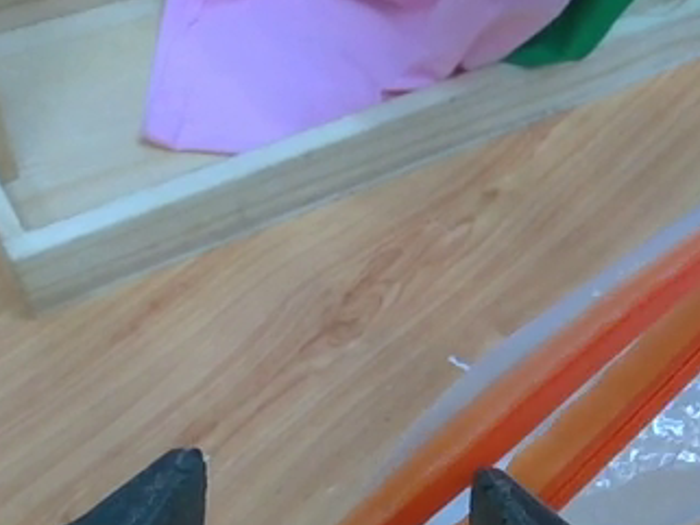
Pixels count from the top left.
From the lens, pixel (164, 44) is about 59.2cm away.
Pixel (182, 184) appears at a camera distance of 46.3cm.
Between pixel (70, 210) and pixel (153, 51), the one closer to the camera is pixel (70, 210).
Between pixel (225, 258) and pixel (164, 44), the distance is 17.7cm.
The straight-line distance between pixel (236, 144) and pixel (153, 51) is 10.3cm.
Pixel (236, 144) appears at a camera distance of 54.7cm.
